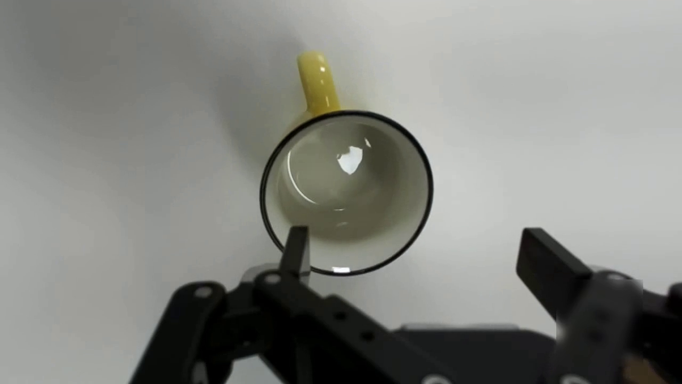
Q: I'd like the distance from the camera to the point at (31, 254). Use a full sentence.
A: The estimated depth of the point at (31, 254) from the camera is 27.3 centimetres.
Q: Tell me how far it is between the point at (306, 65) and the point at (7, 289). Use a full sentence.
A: The point at (306, 65) and the point at (7, 289) are 26.5 centimetres apart.
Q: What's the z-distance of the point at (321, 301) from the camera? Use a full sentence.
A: The point at (321, 301) has a depth from the camera of 9.8 centimetres.
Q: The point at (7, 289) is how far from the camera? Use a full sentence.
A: From the lens, the point at (7, 289) is about 27.9 centimetres away.
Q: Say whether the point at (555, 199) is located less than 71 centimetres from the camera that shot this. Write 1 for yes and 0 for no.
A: 1
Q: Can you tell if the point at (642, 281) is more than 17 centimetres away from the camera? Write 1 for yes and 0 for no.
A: 1
